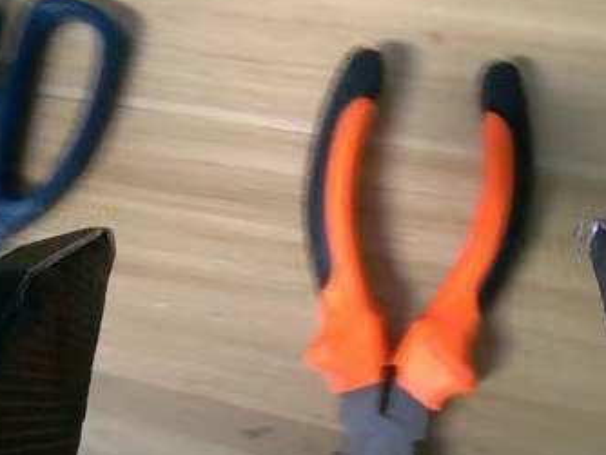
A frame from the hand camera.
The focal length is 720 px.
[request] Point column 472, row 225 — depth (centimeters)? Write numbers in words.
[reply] eighteen centimetres
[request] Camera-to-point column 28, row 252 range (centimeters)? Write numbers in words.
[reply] eight centimetres
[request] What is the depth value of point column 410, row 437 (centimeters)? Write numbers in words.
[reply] seventeen centimetres
